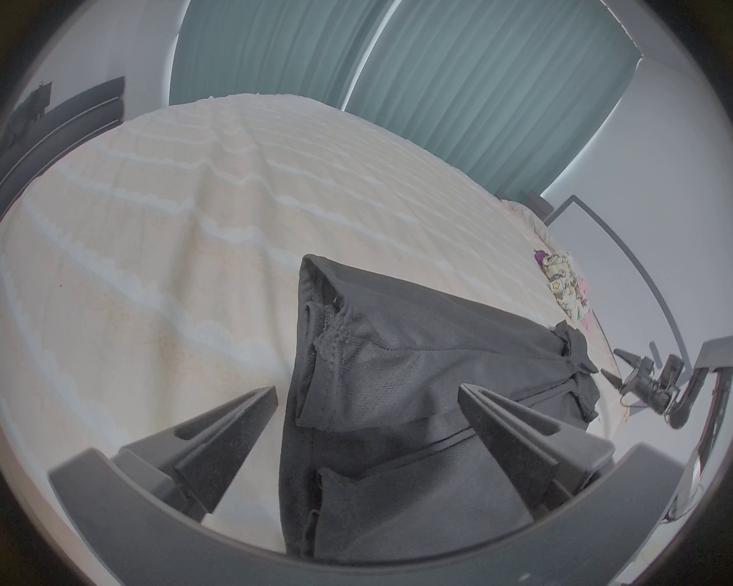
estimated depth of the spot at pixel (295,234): 6 in
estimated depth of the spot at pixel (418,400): 4 in
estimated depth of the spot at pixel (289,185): 8 in
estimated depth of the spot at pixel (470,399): 3 in
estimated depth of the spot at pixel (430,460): 4 in
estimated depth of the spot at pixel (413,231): 10 in
